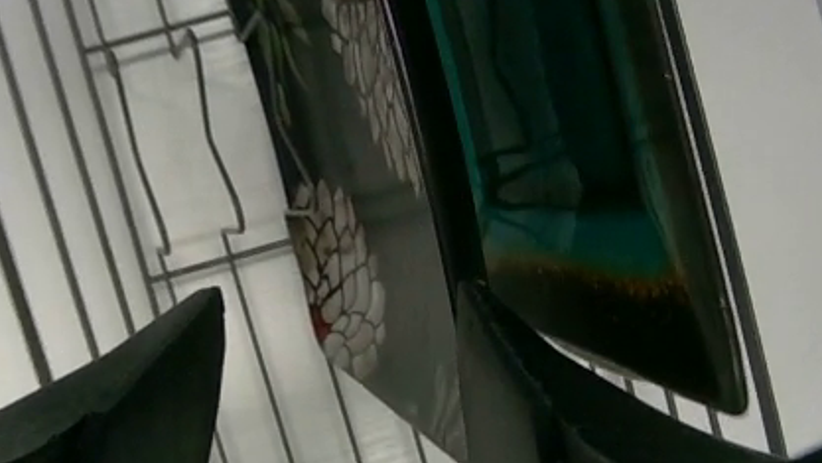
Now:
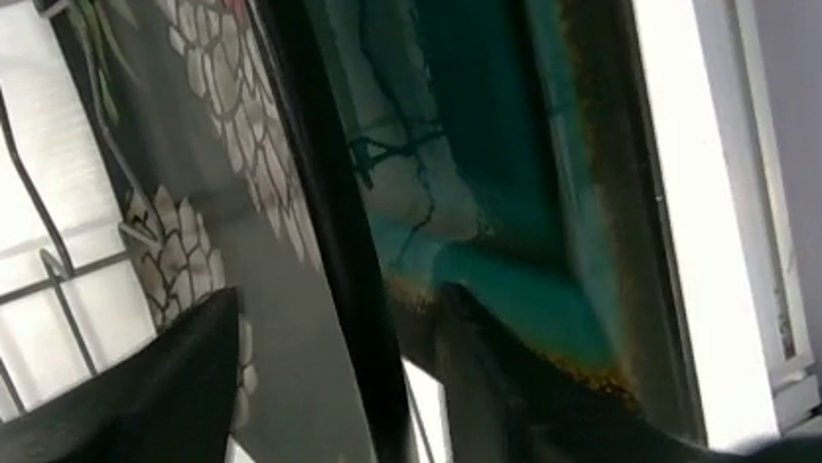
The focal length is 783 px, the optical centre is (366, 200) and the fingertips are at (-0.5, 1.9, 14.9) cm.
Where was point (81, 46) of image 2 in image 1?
[266, 63]
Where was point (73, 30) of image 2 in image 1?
[261, 49]
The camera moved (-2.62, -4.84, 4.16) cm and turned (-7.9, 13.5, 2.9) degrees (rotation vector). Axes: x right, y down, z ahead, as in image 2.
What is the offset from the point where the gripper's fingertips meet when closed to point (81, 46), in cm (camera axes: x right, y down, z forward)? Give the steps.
Same point in image 1: (266, 63)
Lens distortion: small
Corrected for the turn = (266, 63) rotated by (7.9, -13.5, -2.9) degrees = (51, -54)
Parallax in y = -54 - 46 = -100 px
Pixels from centre = -54 - 200 = -254 px
Depth = (focal length * move down - pixels from centre * move ahead) / parallax = (783 * (-4.84) - (-254) * 4.16) / (-100) = (-3789.72 - (-1056.64)) / (-100) = -2733.08 / (-100) = 27.3 cm
Right of the camera = (x - centre x) * depth / focal length = (81 - 366) * 27.3 / 783 = -9.9 cm
Down from the camera = (y - centre y) * depth / focal length = (46 - 200) * 27.3 / 783 = -5.4 cm
Offset = (right, down, depth) - fingertips = (-9.9, -5.4, 27.3) - (-0.5, 1.9, 14.9) = (-9.4, -7.3, 12.4) cm
Between the fingers? no
